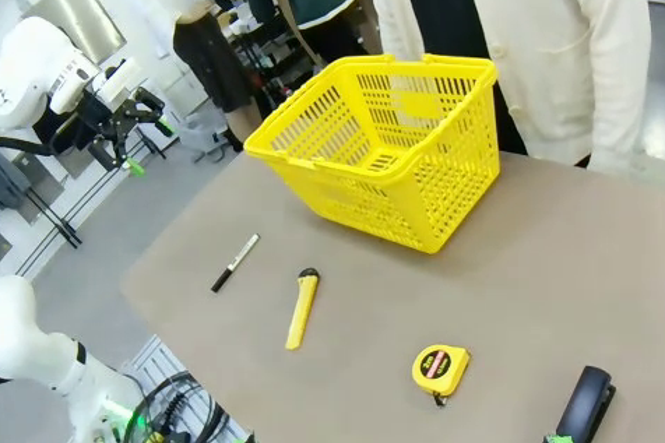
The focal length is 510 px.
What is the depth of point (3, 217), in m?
3.221
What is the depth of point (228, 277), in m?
1.003
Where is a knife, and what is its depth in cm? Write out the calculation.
Position in the image: (302, 309)
Opposite edges: (295, 350), (310, 268)
Apparent size = √((310 - 295)² + (350 - 268)²) = 83 px
Real size ≈ 13.9 cm
Depth = focal length · real size / apparent size = 510 · 13.9 / 83 = 85.4 cm
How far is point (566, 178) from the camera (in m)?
0.709
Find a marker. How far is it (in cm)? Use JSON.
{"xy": [235, 260], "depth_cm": 101.5}
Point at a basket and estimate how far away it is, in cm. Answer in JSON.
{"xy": [380, 146], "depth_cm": 91.4}
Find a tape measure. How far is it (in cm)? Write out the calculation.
Position in the image: (440, 365)
Opposite edges: (428, 393), (449, 345)
Apparent size = √((449 - 428)² + (393 - 345)²) = 52 px
Real size ≈ 6.1 cm
Depth = focal length · real size / apparent size = 510 · 6.1 / 52 = 59.8 cm
